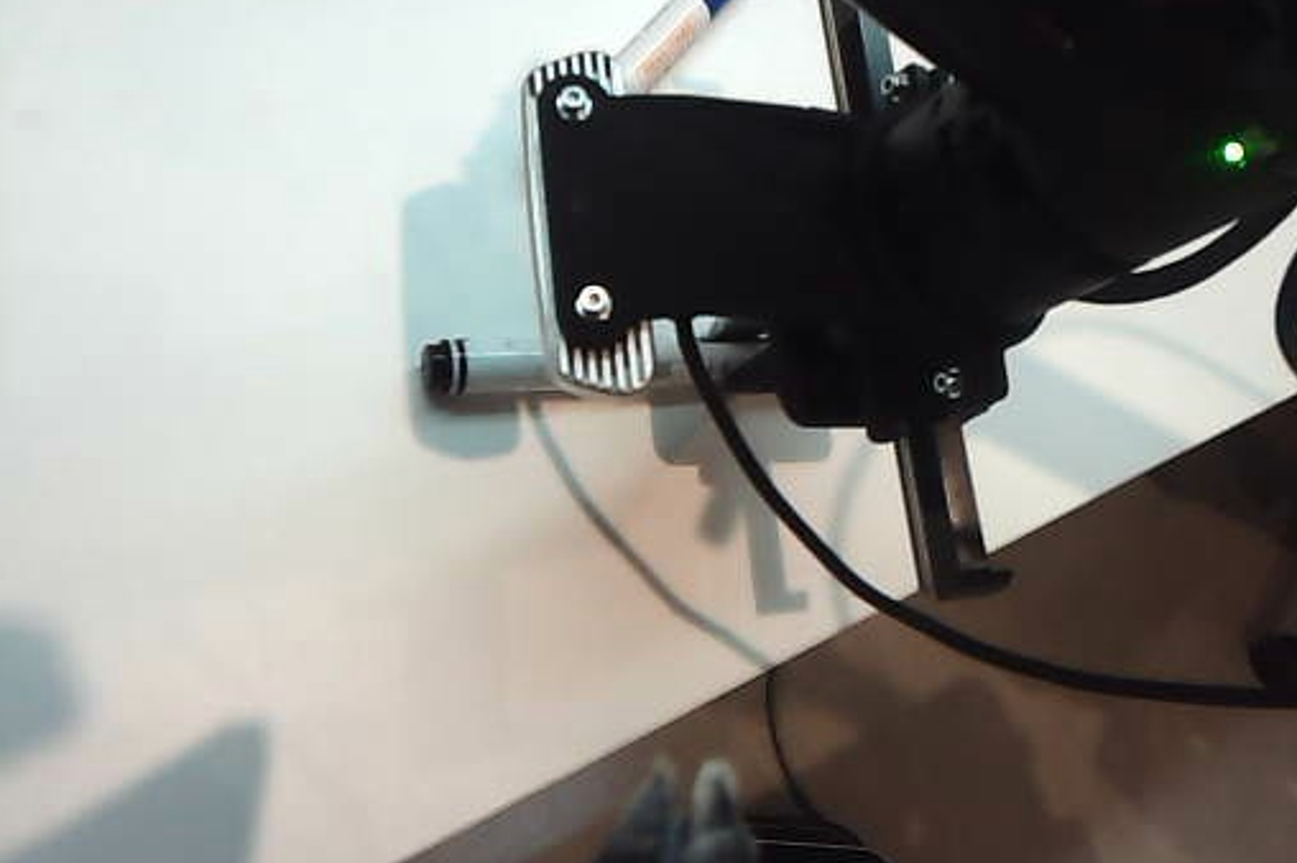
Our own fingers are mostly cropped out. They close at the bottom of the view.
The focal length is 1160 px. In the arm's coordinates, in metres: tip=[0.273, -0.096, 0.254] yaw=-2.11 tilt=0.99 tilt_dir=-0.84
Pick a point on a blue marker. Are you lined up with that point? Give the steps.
Blue marker: at (677, 24)
Spot straight below the gripper: (364, 851)
Gap right in the image ~ 0.057 m
Gap up in the image ~ 0.264 m
Image right, in the arm's axes = (cos(yaw), sin(yaw)) = (cos(-2.11), sin(-2.11)) = (-0.513, -0.858)
Image up, in the arm's axes = (-sin(yaw), cos(yaw)) = (0.858, -0.513)
Move = gap right * image right + gap up * image up = 0.057 * (-0.513, -0.858) + 0.264 * (0.858, -0.513) = (0.197, -0.184) m
Goal = tip + move = (0.273, -0.096) + (0.197, -0.184) = (0.470, -0.280) m
Length of the move = sqrt(0.197**2 + (-0.184)**2) = 0.270 m
Lined up (within 0.02 m)? 0.270 >= 0.02, so no
